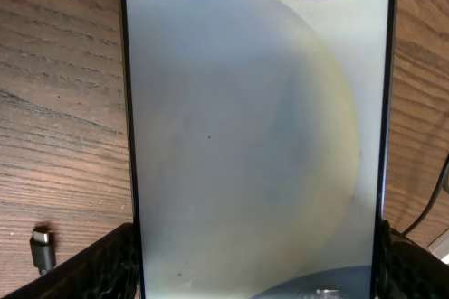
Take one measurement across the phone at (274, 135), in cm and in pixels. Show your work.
Real span ≈ 7.4 cm
Opposite edges: (128, 135), (386, 135)
Span in the image = 386 - 128 = 258 px
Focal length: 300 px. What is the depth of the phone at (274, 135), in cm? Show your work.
Depth = focal length · real span / span in the image = 300 · 7.4 / 258 = 8.6 cm
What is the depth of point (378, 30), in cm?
7.8
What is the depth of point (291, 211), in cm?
8.7
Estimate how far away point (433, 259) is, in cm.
6.9
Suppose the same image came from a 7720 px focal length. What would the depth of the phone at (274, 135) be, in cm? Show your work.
Depth = focal length · real span / span in the image = 7720 · 7.4 / 258 = 221.4 cm
